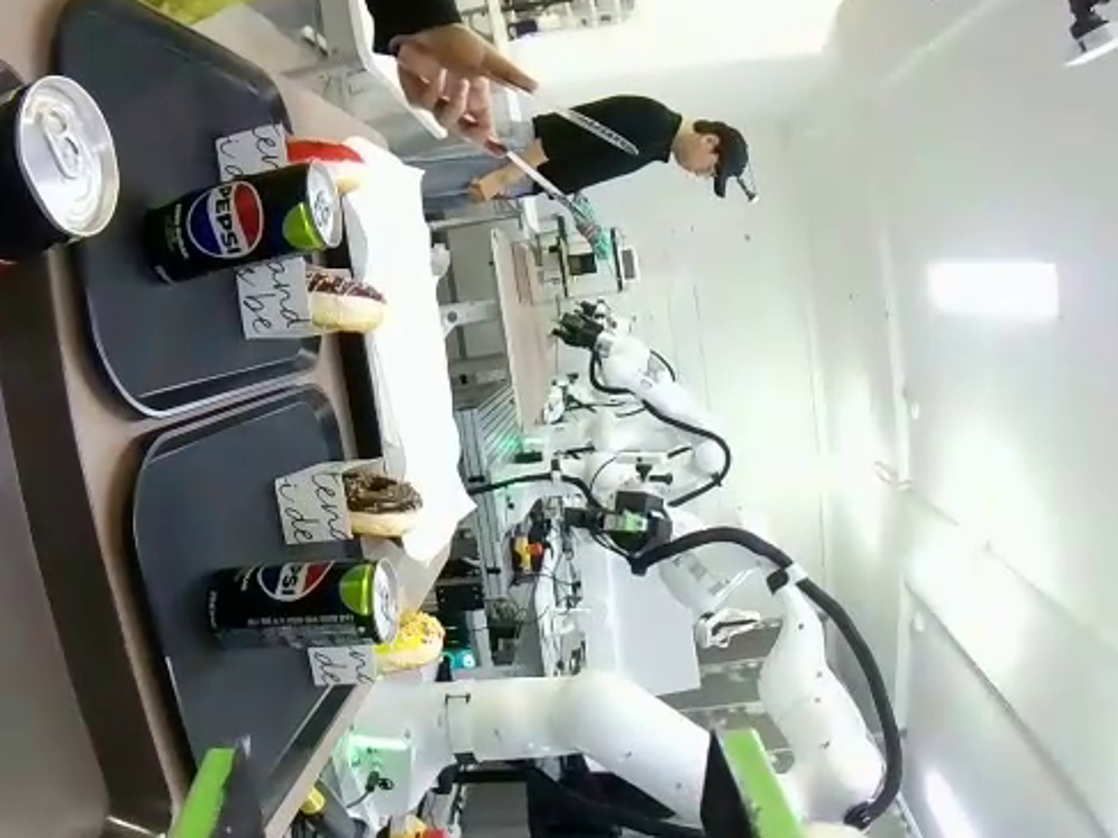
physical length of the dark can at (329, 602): 116 mm
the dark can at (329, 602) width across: 48 mm
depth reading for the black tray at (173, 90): 497 mm
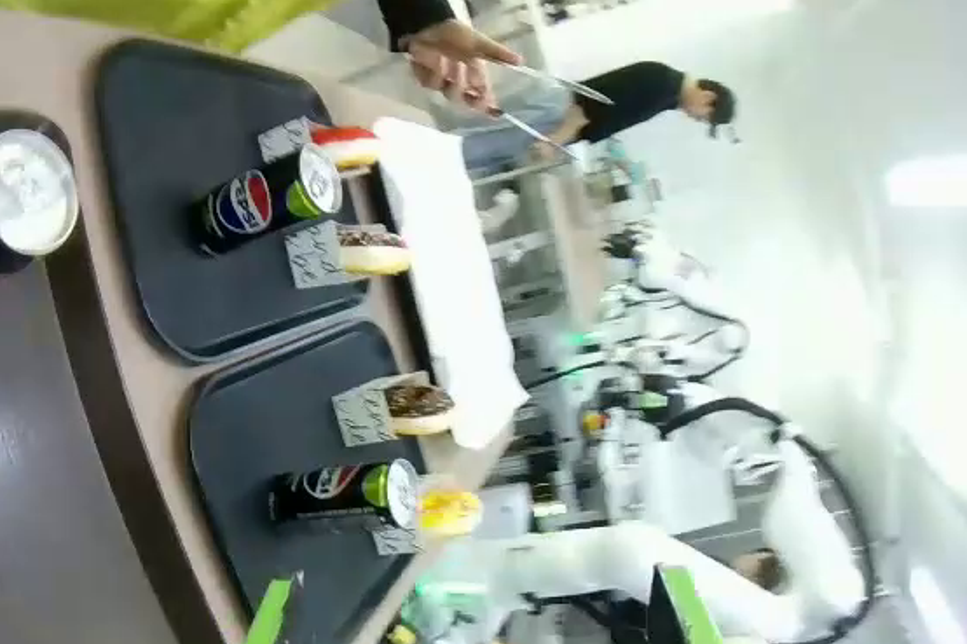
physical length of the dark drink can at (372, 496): 116 mm
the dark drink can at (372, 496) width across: 45 mm
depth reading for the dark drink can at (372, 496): 431 mm
